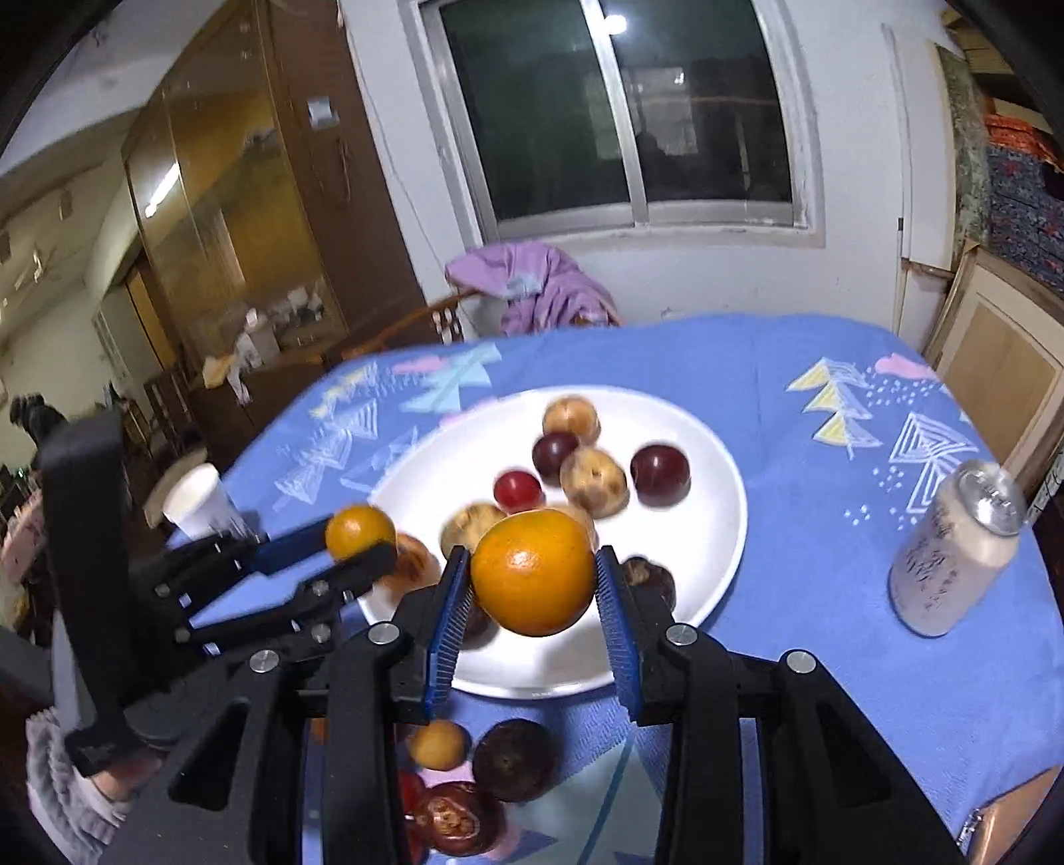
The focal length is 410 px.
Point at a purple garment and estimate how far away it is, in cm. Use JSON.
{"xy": [544, 287], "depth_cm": 95.9}
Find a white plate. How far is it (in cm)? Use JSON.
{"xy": [699, 535], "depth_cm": 23.3}
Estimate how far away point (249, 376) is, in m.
1.126
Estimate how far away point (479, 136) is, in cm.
110.7
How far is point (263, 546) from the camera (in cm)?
16.3
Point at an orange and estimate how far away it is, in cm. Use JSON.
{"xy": [533, 563], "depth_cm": 10.6}
